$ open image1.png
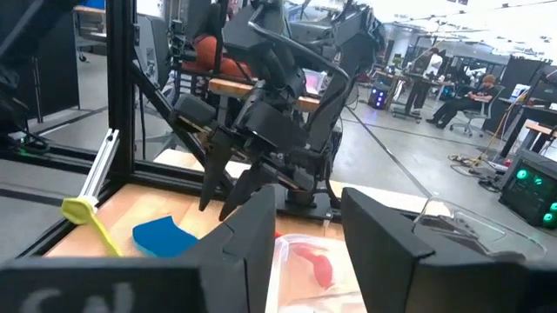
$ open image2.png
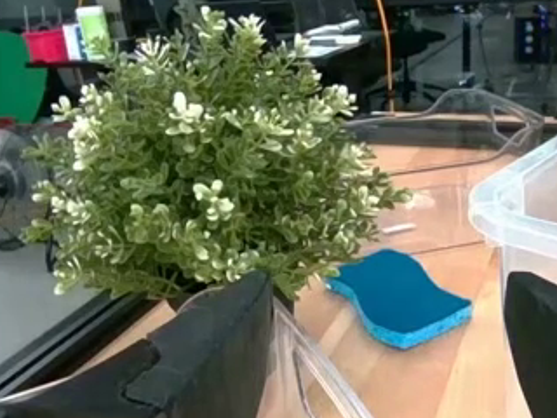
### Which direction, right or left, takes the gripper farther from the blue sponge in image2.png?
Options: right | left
left

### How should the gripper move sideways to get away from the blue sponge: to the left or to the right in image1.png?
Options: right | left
right

